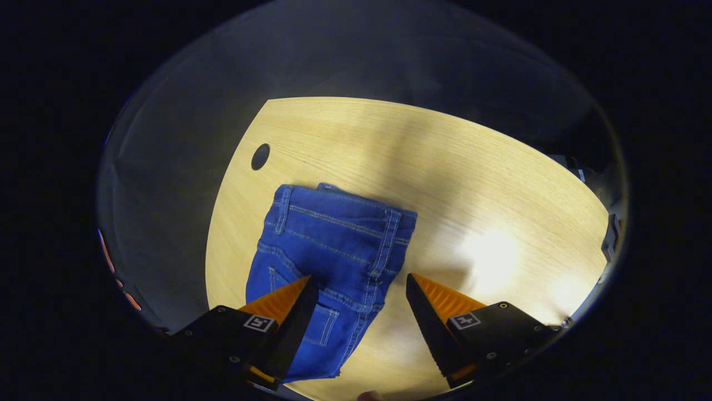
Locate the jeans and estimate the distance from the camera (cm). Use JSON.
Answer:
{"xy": [334, 234], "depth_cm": 16.0}

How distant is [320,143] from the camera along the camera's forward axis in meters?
0.20

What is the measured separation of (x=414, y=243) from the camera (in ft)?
0.48

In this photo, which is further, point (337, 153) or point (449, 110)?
point (449, 110)

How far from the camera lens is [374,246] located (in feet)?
0.48

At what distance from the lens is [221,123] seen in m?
0.24

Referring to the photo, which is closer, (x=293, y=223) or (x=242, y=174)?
(x=293, y=223)

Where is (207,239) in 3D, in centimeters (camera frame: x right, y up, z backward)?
(-38.7, -10.0, -32.7)

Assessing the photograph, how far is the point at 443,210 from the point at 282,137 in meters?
0.25

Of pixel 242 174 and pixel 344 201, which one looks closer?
pixel 344 201

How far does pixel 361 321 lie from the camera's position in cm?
13.2

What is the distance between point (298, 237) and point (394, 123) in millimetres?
170

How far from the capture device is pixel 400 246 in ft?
0.47

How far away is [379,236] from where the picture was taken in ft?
0.48

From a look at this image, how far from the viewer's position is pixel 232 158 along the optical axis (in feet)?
1.02

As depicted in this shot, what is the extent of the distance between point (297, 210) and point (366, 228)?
0.259ft

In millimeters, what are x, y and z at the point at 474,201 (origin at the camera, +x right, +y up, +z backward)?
(102, 3, -130)

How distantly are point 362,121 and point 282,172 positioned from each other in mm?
132
